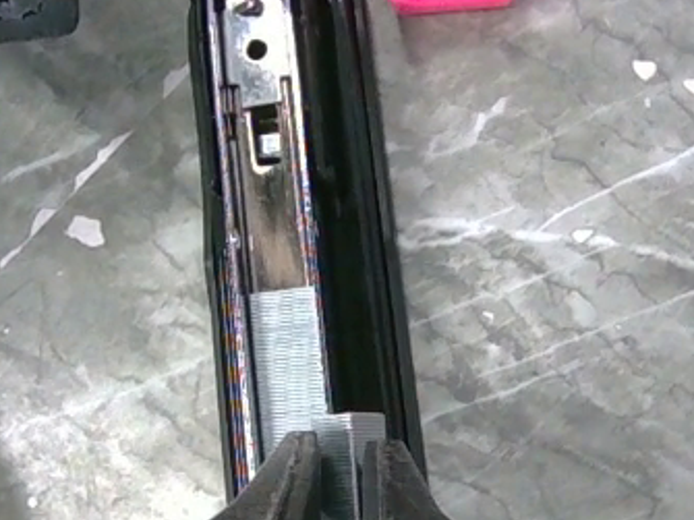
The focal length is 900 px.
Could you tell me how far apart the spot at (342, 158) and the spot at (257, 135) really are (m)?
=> The distance is about 0.018 m.
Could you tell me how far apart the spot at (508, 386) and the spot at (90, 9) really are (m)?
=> The distance is about 0.122 m.
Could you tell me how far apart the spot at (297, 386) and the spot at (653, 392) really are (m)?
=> The distance is about 0.071 m.
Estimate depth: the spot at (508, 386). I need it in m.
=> Depth: 0.179 m.
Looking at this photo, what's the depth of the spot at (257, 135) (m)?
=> About 0.165 m from the camera.
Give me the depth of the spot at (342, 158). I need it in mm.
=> About 175 mm from the camera.
